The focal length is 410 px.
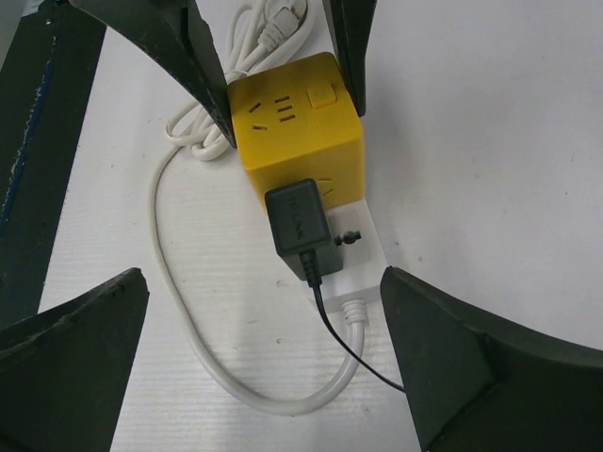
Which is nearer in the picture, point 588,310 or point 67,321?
point 67,321

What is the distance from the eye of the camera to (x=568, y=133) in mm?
254

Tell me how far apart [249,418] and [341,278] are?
95 mm

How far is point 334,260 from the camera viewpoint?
0.20m

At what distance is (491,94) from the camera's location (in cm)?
27.4

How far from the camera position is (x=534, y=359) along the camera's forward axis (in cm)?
7.1

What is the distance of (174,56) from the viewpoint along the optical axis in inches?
6.29

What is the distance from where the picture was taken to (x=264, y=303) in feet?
0.81

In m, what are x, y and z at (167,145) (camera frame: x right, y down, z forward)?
(-0.108, -0.065, 0.315)

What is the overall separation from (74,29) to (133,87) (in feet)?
0.44

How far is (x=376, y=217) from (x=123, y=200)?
0.621 feet

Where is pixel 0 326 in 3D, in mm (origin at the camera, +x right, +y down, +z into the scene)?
(-224, 75, 280)

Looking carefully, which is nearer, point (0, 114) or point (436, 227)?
point (436, 227)

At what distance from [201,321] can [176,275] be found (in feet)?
0.12

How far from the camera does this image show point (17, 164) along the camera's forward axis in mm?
344

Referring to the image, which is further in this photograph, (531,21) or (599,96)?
(531,21)

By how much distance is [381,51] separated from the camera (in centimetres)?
31.1
